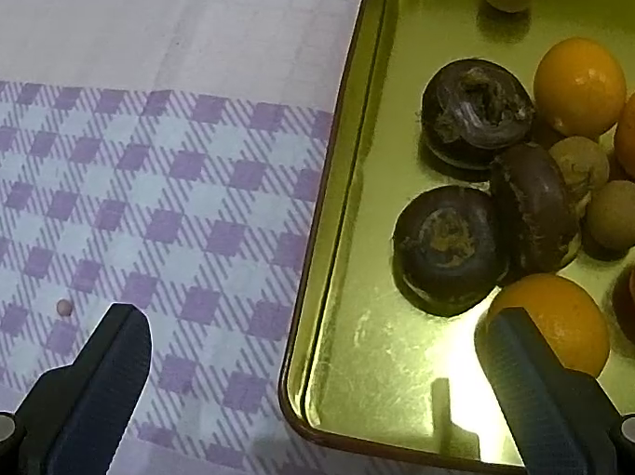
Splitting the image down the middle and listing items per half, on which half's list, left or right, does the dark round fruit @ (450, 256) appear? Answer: right
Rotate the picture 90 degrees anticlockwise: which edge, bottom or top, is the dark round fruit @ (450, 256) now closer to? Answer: top
